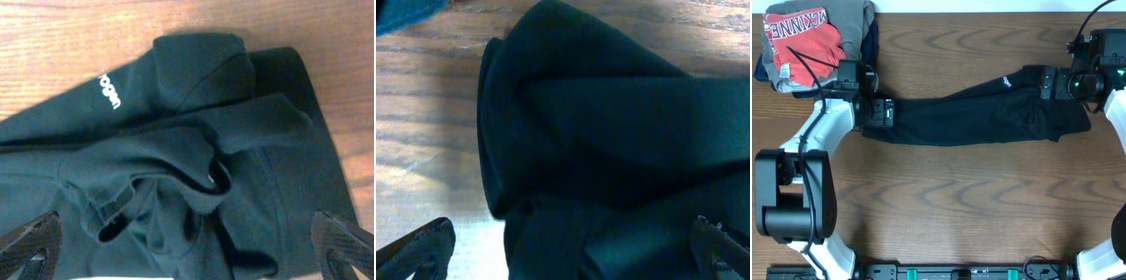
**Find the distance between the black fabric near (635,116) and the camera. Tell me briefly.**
Roughly 117 millimeters from the viewpoint.

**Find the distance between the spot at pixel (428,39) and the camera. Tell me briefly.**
Roughly 120 millimeters from the viewpoint.

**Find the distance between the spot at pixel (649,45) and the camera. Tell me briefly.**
Roughly 119 millimeters from the viewpoint.

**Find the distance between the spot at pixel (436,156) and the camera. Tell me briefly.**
Roughly 126 millimeters from the viewpoint.

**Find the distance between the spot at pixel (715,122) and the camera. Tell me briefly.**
Roughly 116 millimeters from the viewpoint.

